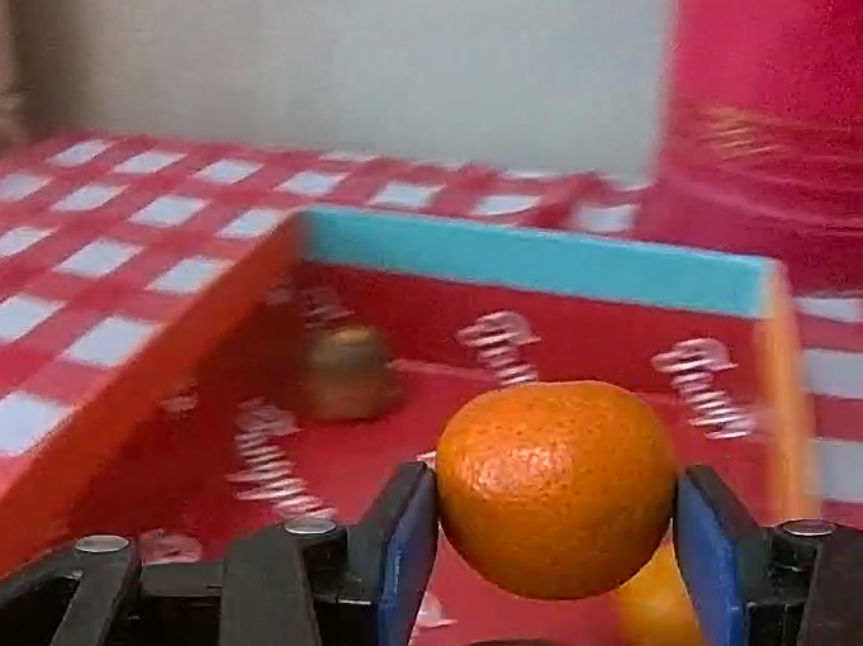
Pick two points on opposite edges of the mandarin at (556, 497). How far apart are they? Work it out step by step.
True span ≈ 3.2 cm
Edges: (553, 383), (559, 600)
Apparent span = √((559 − 553)² + (600 − 383)²) = 217 px
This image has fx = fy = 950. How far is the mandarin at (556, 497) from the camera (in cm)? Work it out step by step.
Distance = focal length × true span ÷ apparent span = 950 × 3.2 ÷ 217 = 14.0 cm
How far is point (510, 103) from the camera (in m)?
0.56
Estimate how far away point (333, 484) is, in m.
0.27
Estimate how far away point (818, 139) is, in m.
0.39
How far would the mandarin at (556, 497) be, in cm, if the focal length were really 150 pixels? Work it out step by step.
Distance = focal length × true span ÷ apparent span = 150 × 3.2 ÷ 217 = 2.2 cm
